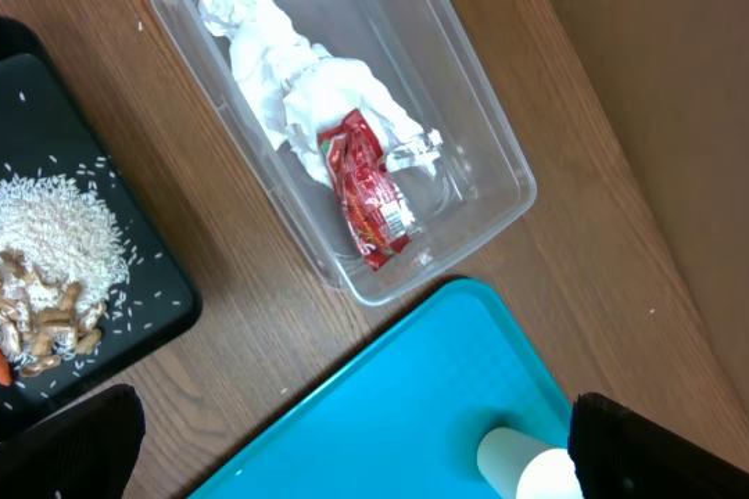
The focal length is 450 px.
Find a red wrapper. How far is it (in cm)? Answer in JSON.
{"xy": [379, 216], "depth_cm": 39.7}
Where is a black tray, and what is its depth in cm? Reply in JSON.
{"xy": [31, 133], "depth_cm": 35.8}
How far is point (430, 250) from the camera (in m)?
0.404
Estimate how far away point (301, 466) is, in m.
0.417
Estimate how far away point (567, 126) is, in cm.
51.6
